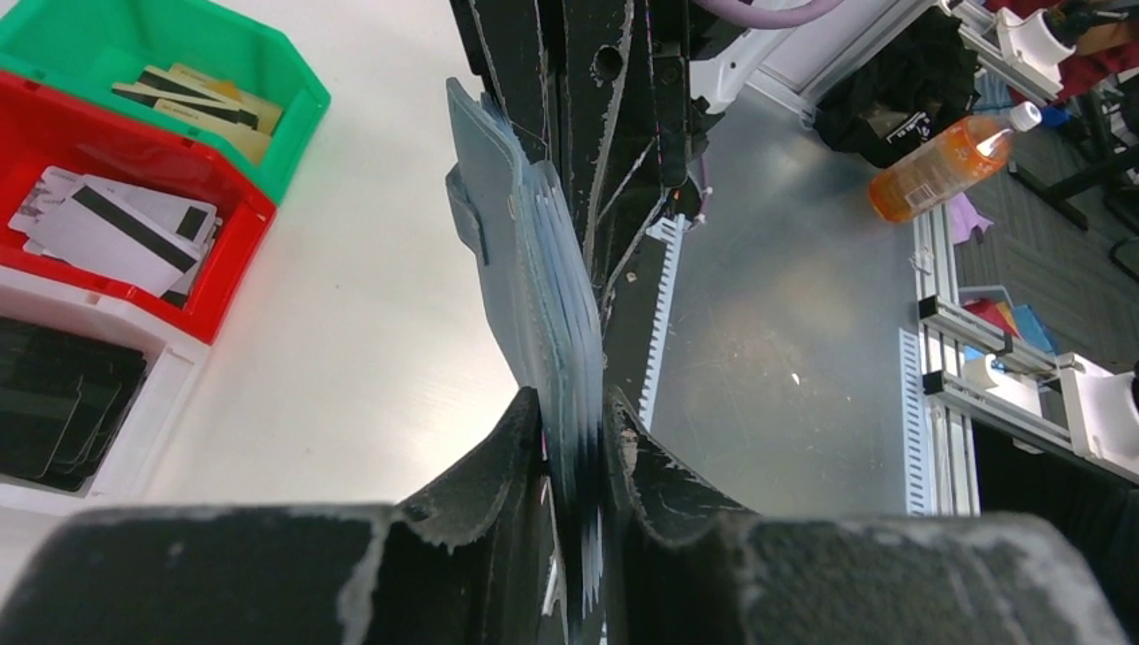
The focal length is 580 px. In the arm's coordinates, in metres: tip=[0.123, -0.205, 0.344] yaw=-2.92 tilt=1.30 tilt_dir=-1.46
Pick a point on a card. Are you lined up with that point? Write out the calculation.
Card: at (97, 231)
Spot straight below the gripper: (403, 509)
Error right in the picture ≈ -0.227 m
Error up in the picture ≈ 0.172 m
Picture right, in the arm's axes = (cos(yaw), sin(yaw)) = (cos(-2.92), sin(-2.92)) = (-0.976, -0.220)
Picture up, in the arm's axes = (-sin(yaw), cos(yaw)) = (0.220, -0.976)
Move = error right × picture right + error up × picture up = -0.227 × (-0.976, -0.220) + 0.172 × (0.220, -0.976) = (0.259, -0.118) m
New position = tip + move = (0.123, -0.205) + (0.259, -0.118) = (0.382, -0.323) m
Distance to move = √(0.259² + (-0.118)²) = 0.285 m
Lined up (within 0.02 m)? 0.285 ≥ 0.02, so no
